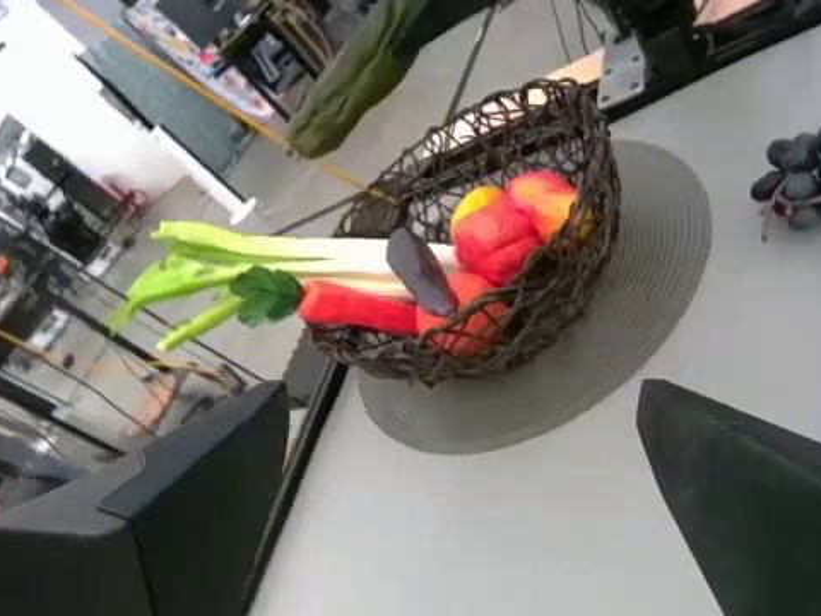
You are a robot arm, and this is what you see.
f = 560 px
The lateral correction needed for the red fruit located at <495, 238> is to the right.
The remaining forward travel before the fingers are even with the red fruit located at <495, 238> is 355 mm.
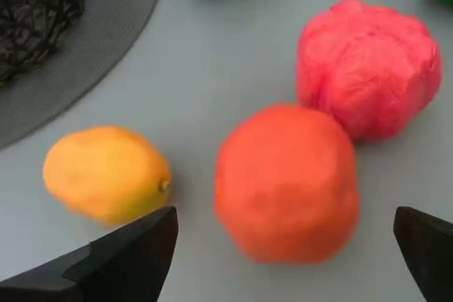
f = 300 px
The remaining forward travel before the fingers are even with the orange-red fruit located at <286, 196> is 13 mm.
